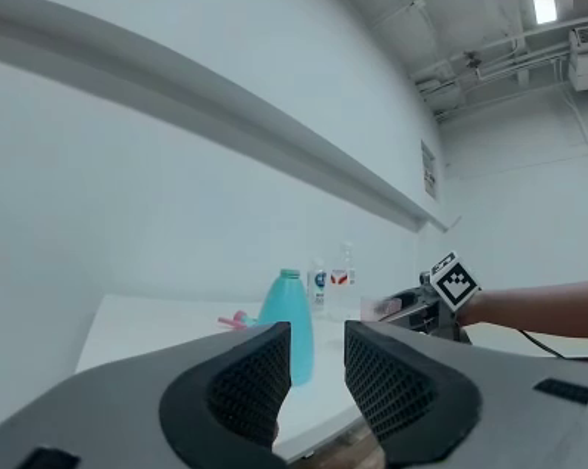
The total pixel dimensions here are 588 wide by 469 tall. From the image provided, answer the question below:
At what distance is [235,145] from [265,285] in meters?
0.556

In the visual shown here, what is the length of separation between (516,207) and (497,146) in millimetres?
739

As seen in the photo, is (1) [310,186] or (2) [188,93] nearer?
(2) [188,93]

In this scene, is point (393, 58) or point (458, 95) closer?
point (393, 58)

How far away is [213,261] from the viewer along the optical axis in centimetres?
75.3

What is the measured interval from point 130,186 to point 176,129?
24.7 cm

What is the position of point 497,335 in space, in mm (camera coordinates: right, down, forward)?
(1970, 1065, 1630)

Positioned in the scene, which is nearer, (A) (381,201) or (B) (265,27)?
(B) (265,27)

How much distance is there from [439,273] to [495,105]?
306.3 centimetres

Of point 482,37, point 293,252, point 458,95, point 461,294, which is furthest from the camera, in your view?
point 458,95

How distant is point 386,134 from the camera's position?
4.250 ft

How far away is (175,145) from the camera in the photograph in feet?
2.216

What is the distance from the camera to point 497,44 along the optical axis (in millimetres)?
1211

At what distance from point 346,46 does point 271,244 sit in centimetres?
130.5

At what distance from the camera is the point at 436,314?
32.2 centimetres

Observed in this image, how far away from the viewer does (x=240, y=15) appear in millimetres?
654

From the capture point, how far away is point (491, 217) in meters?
1.825

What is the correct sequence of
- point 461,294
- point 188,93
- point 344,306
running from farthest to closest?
point 188,93
point 344,306
point 461,294

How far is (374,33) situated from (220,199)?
6.408 ft

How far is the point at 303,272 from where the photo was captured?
3.270 ft

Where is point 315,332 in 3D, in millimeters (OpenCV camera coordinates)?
(45, 220, 480)

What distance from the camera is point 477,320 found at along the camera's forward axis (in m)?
0.314

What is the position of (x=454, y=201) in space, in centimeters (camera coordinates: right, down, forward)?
(179.6, -35.0, 213.0)
